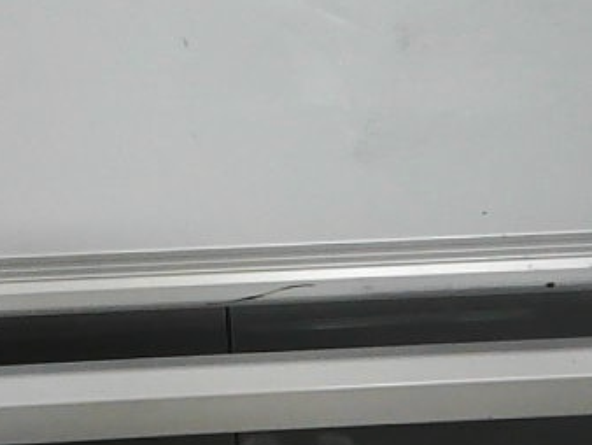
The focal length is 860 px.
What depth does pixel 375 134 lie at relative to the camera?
9.26 inches

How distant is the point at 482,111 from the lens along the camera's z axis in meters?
0.233

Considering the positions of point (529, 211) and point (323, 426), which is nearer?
point (529, 211)

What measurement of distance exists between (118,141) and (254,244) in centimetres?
5.0

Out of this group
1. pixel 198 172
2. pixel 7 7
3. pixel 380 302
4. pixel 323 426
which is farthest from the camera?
pixel 323 426

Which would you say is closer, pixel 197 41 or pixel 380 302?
pixel 197 41

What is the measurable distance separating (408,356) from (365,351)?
0.015 meters

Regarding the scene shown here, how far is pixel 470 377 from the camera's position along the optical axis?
285mm

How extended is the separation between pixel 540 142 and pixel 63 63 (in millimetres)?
129

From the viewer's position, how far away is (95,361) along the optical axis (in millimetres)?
282

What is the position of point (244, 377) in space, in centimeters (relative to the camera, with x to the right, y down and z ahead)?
(-1.7, 5.1, 28.2)

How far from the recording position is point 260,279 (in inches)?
10.07

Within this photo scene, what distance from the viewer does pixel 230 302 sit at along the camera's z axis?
26.1cm

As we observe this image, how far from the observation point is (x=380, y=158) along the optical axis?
0.239 m

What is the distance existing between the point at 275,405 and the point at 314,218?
0.240ft

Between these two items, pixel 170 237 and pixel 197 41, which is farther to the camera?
pixel 170 237

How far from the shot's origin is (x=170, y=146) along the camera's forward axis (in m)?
0.233

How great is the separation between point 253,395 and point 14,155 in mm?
108

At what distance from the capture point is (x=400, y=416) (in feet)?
0.958

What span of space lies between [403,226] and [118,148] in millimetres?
85

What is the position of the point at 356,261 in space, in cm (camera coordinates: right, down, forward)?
(1.8, 1.2, 25.8)

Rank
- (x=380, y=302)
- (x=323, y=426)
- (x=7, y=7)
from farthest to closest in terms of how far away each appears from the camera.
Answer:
1. (x=323, y=426)
2. (x=380, y=302)
3. (x=7, y=7)

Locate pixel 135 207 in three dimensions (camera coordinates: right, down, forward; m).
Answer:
(-0.045, -0.004, 0.244)
